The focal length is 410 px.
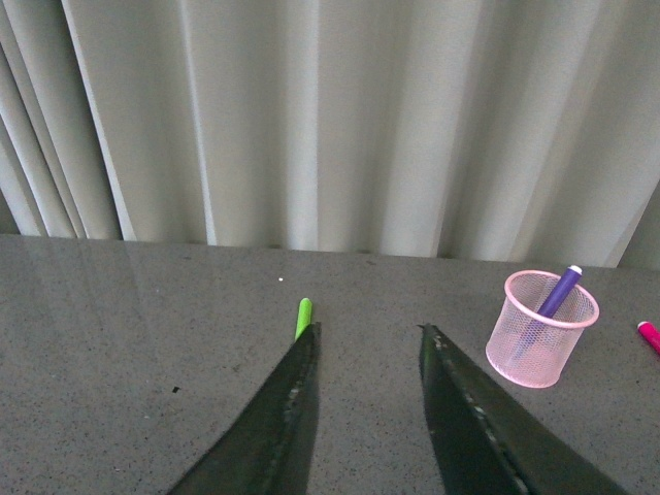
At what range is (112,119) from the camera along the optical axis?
1.764 feet

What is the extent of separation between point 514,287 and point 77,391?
1.529 feet

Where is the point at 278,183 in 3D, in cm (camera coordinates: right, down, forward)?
(-7.7, -10.7, 62.6)

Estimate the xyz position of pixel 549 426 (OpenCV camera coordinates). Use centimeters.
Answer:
(21.5, 16.9, 39.9)

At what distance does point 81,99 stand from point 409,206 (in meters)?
0.476

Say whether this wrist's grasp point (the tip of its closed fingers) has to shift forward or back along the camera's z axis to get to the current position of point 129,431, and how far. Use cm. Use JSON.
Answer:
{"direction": "forward", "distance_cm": 27.0}

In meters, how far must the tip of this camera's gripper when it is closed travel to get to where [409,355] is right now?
0.390

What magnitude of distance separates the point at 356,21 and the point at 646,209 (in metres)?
0.509

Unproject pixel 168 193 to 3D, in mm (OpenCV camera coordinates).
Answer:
(-254, -95, 646)

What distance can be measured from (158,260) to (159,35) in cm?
30.8

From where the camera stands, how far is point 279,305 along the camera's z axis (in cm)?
53.9

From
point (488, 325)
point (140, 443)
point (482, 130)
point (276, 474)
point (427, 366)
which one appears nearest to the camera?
point (276, 474)

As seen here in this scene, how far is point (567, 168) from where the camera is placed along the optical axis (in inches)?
24.31

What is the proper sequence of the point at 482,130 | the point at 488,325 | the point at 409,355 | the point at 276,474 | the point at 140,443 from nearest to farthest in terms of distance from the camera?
the point at 276,474 → the point at 140,443 → the point at 409,355 → the point at 488,325 → the point at 482,130

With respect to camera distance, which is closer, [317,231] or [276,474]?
[276,474]

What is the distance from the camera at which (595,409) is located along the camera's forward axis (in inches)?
16.43

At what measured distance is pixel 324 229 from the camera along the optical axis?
2.085ft

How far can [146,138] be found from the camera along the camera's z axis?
580 millimetres

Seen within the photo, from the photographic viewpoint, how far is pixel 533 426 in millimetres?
66

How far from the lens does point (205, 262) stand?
0.620m

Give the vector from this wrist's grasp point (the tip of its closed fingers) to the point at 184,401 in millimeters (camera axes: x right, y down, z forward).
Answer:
(-151, 124, 299)

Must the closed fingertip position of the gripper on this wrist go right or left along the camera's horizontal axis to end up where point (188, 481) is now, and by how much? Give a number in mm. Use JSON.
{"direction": "left", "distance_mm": 28}

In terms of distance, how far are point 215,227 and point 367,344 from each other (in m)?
0.305

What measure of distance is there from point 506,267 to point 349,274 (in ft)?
0.833

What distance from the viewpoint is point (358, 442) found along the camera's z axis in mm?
372

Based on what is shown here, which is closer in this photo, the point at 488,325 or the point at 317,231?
the point at 488,325

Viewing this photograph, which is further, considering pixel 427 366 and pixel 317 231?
pixel 317 231
